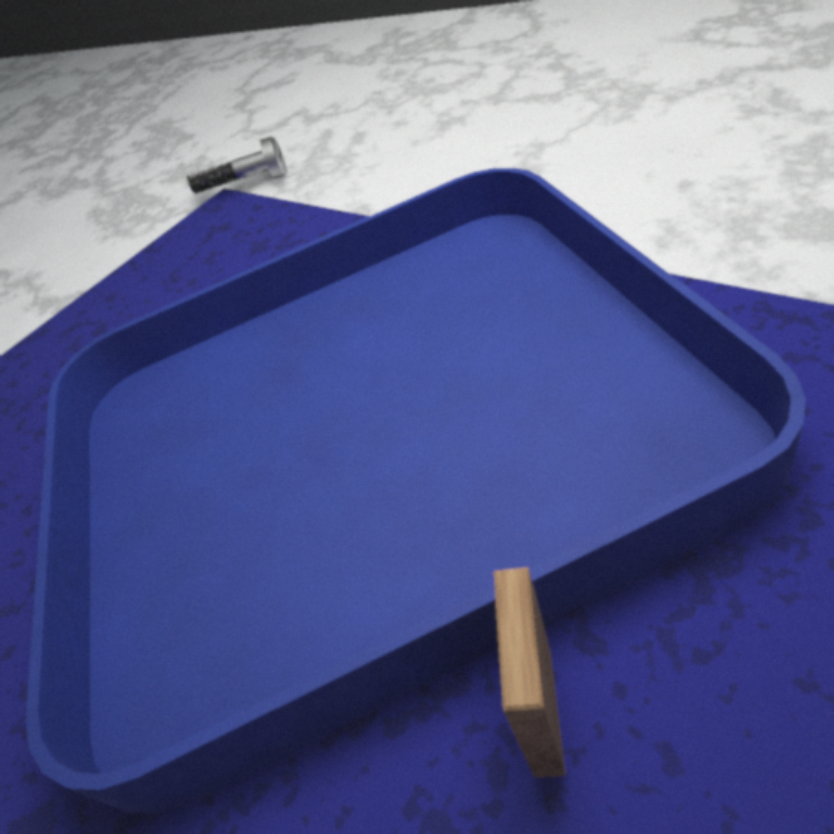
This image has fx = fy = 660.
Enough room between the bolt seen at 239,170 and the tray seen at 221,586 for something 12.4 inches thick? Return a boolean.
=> false
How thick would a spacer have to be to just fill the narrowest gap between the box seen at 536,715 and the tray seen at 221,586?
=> around 0.3 inches
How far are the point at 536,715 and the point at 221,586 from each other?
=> around 6.2 inches
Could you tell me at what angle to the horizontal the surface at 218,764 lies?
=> around 90 degrees
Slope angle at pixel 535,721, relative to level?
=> around 90 degrees
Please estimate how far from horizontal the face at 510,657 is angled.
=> around 2 degrees
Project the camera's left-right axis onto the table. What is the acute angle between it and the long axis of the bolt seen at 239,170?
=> around 9 degrees
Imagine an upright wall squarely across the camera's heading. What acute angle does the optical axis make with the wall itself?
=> around 45 degrees
